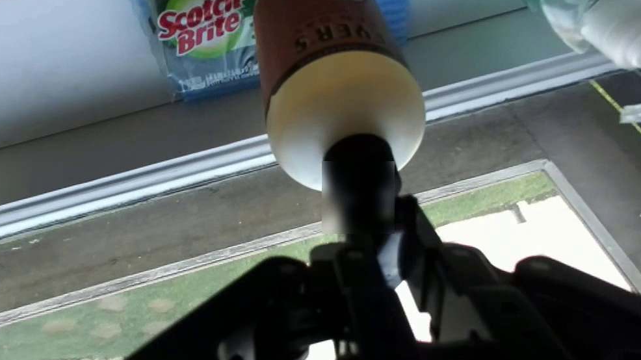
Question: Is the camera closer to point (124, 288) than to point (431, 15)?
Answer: no

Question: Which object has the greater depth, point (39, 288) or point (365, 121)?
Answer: point (39, 288)

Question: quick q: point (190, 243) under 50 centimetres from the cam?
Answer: yes

